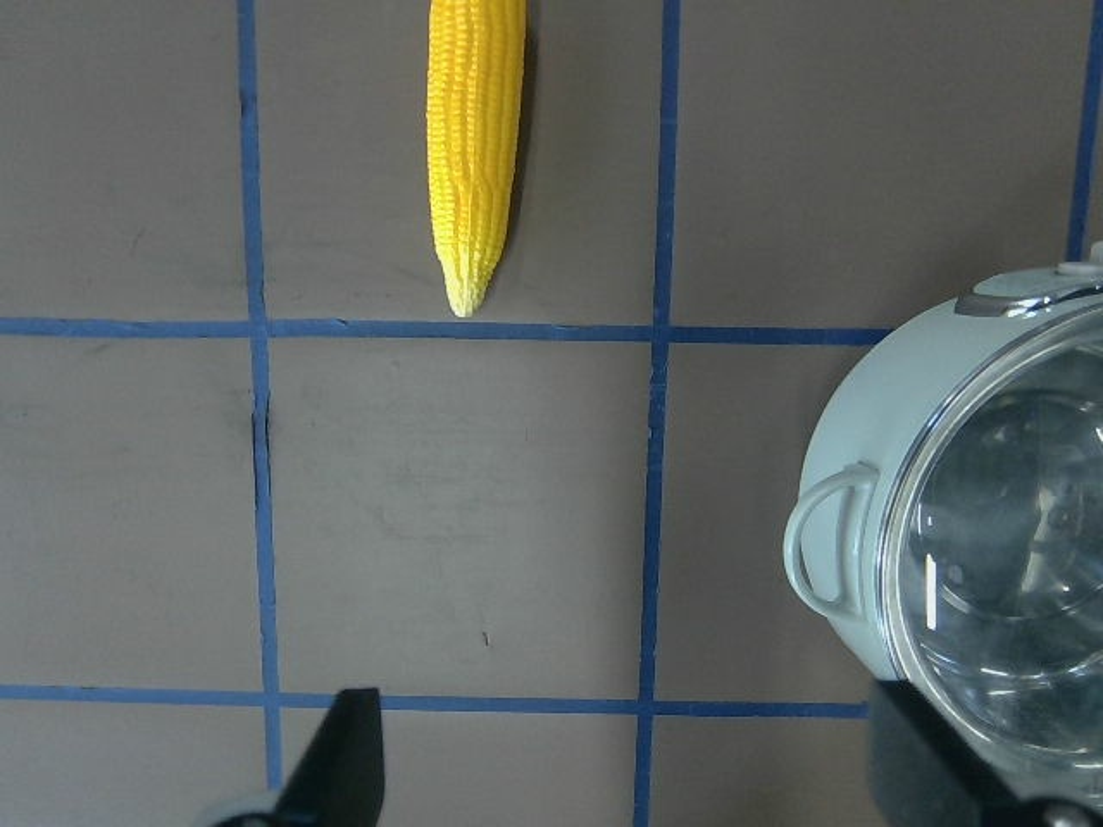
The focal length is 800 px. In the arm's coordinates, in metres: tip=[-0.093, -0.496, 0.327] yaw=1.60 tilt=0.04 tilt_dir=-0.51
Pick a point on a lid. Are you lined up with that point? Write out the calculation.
Lid: pixel (993, 526)
Where the gripper would land: (587, 437)
Gap right in the picture ≈ 0.223 m
Gap up in the picture ≈ -0.043 m
Picture right, in the arm's axes = (cos(yaw), sin(yaw)) = (cos(1.60), sin(1.60)) = (-0.029, 1.000)
Picture up, in the arm's axes = (-sin(yaw), cos(yaw)) = (-1.000, -0.029)
Move = gap right × picture right + gap up × picture up = 0.223 × (-0.029, 1.000) + (-0.043) × (-1.000, -0.029) = (0.037, 0.224) m
Goal = tip + move = (-0.093, -0.496) + (0.037, 0.224) = (-0.056, -0.272) m
Length of the move = √(0.037² + 0.224²) = 0.227 m
Lined up (within 0.02 m)? 0.227 ≥ 0.02, so no
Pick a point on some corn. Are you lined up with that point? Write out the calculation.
Corn: pixel (476, 35)
Where the gripper would land: (587, 437)
Gap right in the picture ≈ -0.057 m
Gap up in the picture ≈ 0.217 m
Picture right, in the arm's axes = (cos(yaw), sin(yaw)) = (cos(1.60), sin(1.60)) = (-0.029, 1.000)
Picture up, in the arm's axes = (-sin(yaw), cos(yaw)) = (-1.000, -0.029)
Move = gap right × picture right + gap up × picture up = -0.057 × (-0.029, 1.000) + 0.217 × (-1.000, -0.029) = (-0.215, -0.063) m
Goal = tip + move = (-0.093, -0.496) + (-0.215, -0.063) = (-0.308, -0.559) m
Length of the move = √((-0.215)² + (-0.063)²) = 0.224 m
Lined up (within 0.02 m)? 0.224 ≥ 0.02, so no
